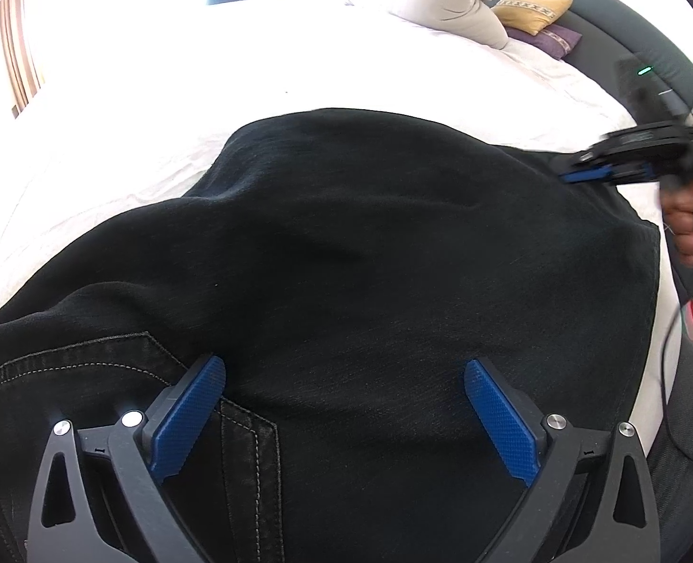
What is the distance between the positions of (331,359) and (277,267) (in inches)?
1.84

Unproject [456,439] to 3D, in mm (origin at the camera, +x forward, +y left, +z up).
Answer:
(114, -50, -72)

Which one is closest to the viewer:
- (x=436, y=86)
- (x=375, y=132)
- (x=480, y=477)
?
(x=480, y=477)

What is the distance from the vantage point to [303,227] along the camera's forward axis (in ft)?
0.430

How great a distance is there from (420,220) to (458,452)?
11.8 cm

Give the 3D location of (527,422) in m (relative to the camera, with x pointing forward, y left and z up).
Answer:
(0.068, -0.053, -0.041)

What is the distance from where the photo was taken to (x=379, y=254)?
14.3 cm

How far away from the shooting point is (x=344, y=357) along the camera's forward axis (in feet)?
0.409

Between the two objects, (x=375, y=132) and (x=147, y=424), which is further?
(x=375, y=132)

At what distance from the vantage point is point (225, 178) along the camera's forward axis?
0.139 metres

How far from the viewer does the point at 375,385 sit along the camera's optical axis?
0.391 feet

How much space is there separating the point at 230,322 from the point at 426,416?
93mm

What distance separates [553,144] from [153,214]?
1.612 ft

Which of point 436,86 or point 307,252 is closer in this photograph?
point 307,252

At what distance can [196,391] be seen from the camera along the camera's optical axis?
0.279 feet

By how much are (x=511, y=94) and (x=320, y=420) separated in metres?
0.617

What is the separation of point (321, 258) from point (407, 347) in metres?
0.056

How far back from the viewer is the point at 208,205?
12.2 cm

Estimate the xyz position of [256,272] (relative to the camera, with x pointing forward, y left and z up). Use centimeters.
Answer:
(12.5, 4.0, 0.4)

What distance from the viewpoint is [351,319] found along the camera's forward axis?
0.435 ft

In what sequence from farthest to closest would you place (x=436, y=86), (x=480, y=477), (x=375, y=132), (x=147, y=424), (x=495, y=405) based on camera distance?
(x=436, y=86), (x=375, y=132), (x=480, y=477), (x=495, y=405), (x=147, y=424)

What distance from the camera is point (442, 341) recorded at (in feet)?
0.433

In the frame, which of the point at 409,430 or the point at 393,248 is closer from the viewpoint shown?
the point at 409,430
